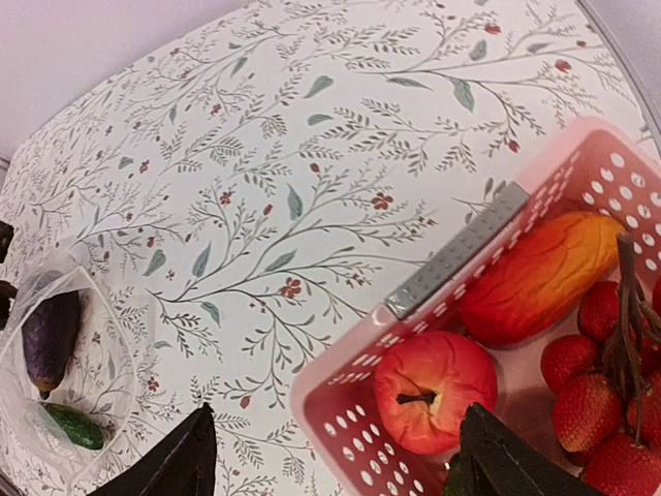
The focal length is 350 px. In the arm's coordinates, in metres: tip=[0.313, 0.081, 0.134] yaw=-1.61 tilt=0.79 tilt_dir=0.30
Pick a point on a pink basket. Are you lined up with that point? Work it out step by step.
Pink basket: pixel (593, 169)
Where the gripper would land if it went straight down: (383, 395)
Gap right in the picture ≈ 0.127 m
Gap up in the picture ≈ 0.105 m
Picture right, in the arm's axes = (cos(yaw), sin(yaw)) = (cos(-1.61), sin(-1.61)) = (-0.039, -0.999)
Picture up, in the arm's axes = (-sin(yaw), cos(yaw)) = (0.999, -0.039)
Move = gap right × picture right + gap up × picture up = 0.127 × (-0.039, -0.999) + 0.105 × (0.999, -0.039) = (0.100, -0.131) m
Goal = tip + move = (0.313, 0.081) + (0.100, -0.131) = (0.413, -0.050) m
Length of the move = √(0.100² + (-0.131)²) = 0.165 m
Lined up (within 0.02 m)? 0.165 ≥ 0.02, so no
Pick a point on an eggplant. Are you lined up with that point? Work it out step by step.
Eggplant: pixel (49, 331)
Where the gripper would land if it went straight down: (383, 395)
Gap right in the picture ≈ -0.349 m
Gap up in the picture ≈ 0.025 m
Picture right, in the arm's axes = (cos(yaw), sin(yaw)) = (cos(-1.61), sin(-1.61)) = (-0.039, -0.999)
Picture up, in the arm's axes = (-sin(yaw), cos(yaw)) = (0.999, -0.039)
Move = gap right × picture right + gap up × picture up = -0.349 × (-0.039, -0.999) + 0.025 × (0.999, -0.039) = (0.039, 0.348) m
Goal = tip + move = (0.313, 0.081) + (0.039, 0.348) = (0.352, 0.429) m
Length of the move = √(0.039² + 0.348²) = 0.350 m
Lined up (within 0.02 m)? 0.350 ≥ 0.02, so no
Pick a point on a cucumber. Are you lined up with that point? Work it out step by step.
Cucumber: pixel (84, 433)
Where the gripper would land if it went straight down: (383, 395)
Gap right in the picture ≈ -0.300 m
Gap up in the picture ≈ -0.075 m
Picture right, in the arm's axes = (cos(yaw), sin(yaw)) = (cos(-1.61), sin(-1.61)) = (-0.039, -0.999)
Picture up, in the arm's axes = (-sin(yaw), cos(yaw)) = (0.999, -0.039)
Move = gap right × picture right + gap up × picture up = -0.300 × (-0.039, -0.999) + (-0.075) × (0.999, -0.039) = (-0.063, 0.303) m
Goal = tip + move = (0.313, 0.081) + (-0.063, 0.303) = (0.250, 0.384) m
Length of the move = √((-0.063)² + 0.303²) = 0.309 m
Lined up (within 0.02 m)? 0.309 ≥ 0.02, so no
